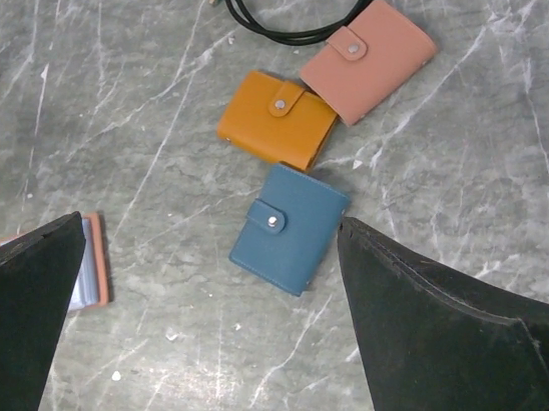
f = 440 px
The gap between the jaw tips and the pink card holder located at 381,48 is about 31.9 cm.
